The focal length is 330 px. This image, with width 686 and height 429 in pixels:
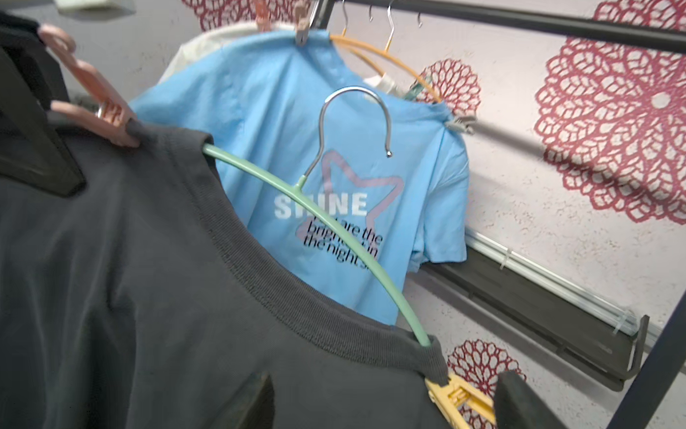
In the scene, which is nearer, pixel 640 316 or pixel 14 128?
pixel 14 128

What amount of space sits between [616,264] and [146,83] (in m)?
0.928

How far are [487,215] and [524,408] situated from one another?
0.619 meters

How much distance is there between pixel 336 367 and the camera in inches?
8.41

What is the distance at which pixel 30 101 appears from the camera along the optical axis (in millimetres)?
199

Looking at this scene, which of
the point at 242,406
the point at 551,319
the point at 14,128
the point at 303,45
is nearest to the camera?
the point at 242,406

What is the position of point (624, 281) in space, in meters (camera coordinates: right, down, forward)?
(0.480, 0.107, 0.504)

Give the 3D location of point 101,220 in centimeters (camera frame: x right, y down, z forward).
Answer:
(-14.1, 0.3, 21.8)

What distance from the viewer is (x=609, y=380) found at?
443 mm

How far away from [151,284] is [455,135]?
17.81 inches

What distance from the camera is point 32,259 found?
21.8 centimetres

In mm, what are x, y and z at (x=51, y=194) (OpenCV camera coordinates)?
(-170, -12, 220)

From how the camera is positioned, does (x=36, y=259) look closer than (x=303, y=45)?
Yes

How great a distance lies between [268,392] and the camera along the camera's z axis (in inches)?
3.74

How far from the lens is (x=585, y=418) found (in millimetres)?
541

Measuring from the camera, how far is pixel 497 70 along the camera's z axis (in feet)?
2.049

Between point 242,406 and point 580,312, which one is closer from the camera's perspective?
point 242,406

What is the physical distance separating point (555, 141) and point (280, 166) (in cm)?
49.3

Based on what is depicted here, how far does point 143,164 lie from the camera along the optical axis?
225 millimetres

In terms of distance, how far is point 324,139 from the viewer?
1.566ft

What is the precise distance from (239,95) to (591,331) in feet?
2.057

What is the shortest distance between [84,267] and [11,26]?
0.130m

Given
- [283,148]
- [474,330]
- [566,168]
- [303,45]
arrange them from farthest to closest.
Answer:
[474,330], [566,168], [283,148], [303,45]
